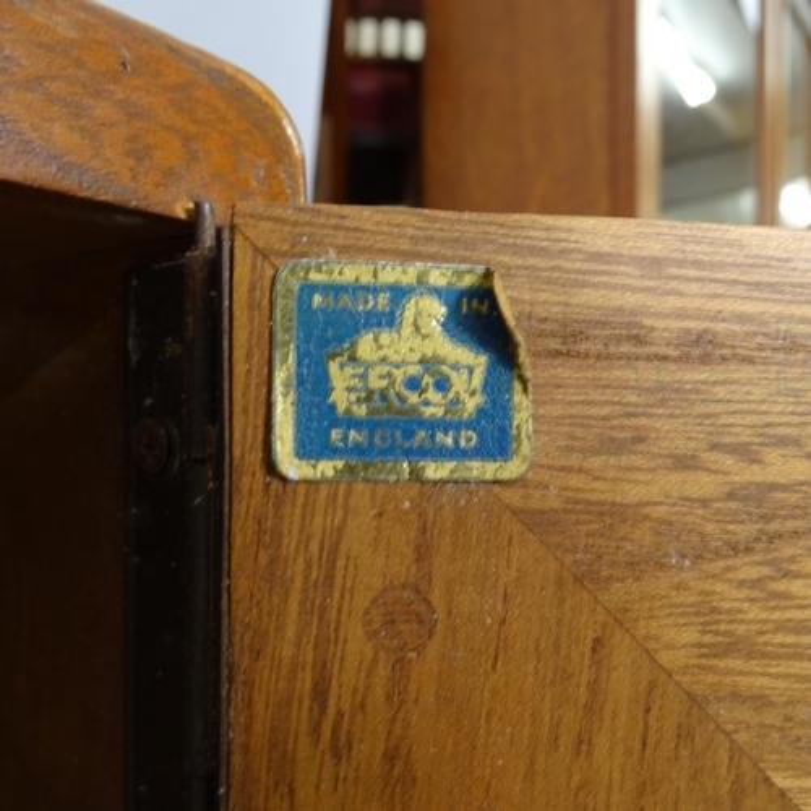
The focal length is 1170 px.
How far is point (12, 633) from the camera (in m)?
0.169
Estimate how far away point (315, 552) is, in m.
0.140
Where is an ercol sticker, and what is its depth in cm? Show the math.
Location: (396, 373)
Endpoints: (273, 338), (526, 412)
Size in pixels = sqrt((526 - 273)**2 + (412 - 338)**2) = 264 px
Physical size ~ 3.2 cm
Distance from the camera = focal length * physical size / size in pixels = 1170 * 3.2 / 264 = 14.2 cm
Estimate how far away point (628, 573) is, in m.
0.145
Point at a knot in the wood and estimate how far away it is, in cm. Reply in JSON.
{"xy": [399, 620], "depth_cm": 14.1}
